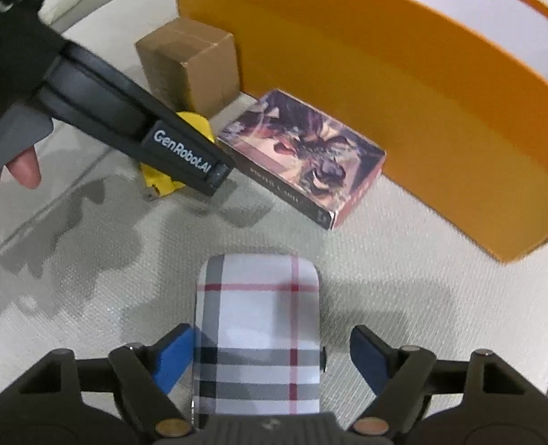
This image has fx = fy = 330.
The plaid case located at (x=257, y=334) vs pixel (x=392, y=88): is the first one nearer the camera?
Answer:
Yes.
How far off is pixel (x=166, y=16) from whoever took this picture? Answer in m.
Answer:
0.362 meters.
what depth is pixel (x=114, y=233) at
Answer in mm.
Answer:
233 millimeters.
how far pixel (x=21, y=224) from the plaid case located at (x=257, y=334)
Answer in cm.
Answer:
25.8 centimeters.
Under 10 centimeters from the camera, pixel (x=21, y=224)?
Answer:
No.
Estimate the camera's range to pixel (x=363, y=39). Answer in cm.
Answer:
15.9 centimeters.
